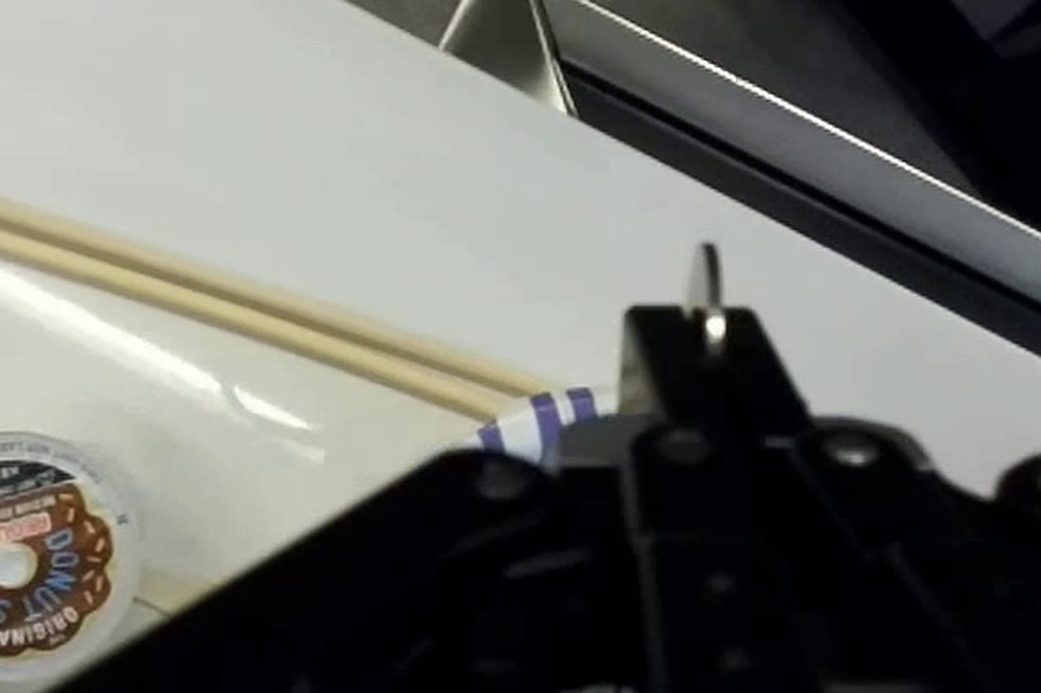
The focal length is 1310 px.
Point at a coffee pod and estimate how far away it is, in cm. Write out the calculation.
Location: (15, 547)
Edge pixels: (13, 432), (13, 679)
Span in pixels = 679 − 432 = 247 px
Real span ≈ 5.0 cm
Distance from the camera = focal length × real span ÷ span in pixels = 1310 × 5.0 ÷ 247 = 26.5 cm
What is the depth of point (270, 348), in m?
0.314
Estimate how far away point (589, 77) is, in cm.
36.7
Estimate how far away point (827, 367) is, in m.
0.321
